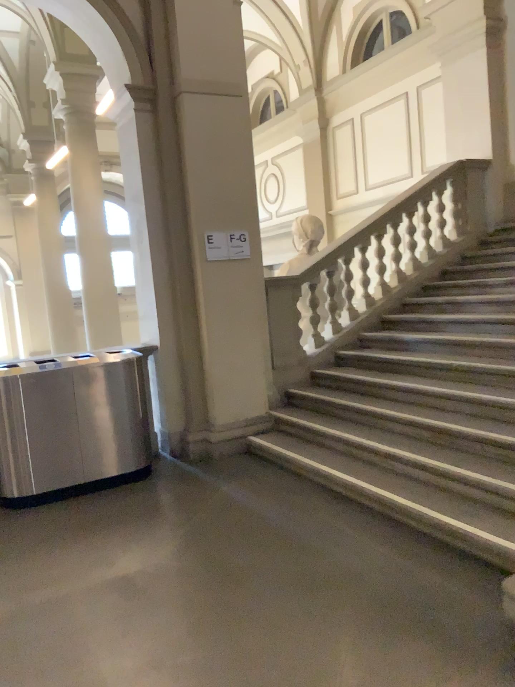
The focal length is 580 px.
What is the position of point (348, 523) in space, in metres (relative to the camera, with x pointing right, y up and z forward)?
(0.54, -1.08, 3.42)

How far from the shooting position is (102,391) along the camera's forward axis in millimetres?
4398

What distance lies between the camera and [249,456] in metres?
5.00

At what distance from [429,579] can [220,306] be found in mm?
2897

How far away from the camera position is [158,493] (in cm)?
423

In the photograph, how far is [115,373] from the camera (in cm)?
445

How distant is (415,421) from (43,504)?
9.04ft

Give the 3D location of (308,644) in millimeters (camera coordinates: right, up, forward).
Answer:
(201, -1216, 2314)

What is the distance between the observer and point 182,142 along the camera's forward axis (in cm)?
500

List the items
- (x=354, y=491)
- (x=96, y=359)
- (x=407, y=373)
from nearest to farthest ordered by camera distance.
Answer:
1. (x=354, y=491)
2. (x=96, y=359)
3. (x=407, y=373)

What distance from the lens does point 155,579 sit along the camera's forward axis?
2939 mm

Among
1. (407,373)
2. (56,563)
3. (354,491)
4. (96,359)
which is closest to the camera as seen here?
(56,563)

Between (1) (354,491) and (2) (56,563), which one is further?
(1) (354,491)

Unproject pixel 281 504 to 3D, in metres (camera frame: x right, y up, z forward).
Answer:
(0.15, -1.08, 3.81)

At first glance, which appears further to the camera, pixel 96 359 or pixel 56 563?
pixel 96 359

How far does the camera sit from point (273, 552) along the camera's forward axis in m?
3.12

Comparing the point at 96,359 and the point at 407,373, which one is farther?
the point at 407,373

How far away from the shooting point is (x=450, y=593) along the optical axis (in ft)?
8.46

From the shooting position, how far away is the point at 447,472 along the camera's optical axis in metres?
3.42

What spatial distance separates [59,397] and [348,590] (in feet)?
8.44

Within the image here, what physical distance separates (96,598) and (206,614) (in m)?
0.61

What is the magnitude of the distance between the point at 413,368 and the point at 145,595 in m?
2.99

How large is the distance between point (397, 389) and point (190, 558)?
228 centimetres
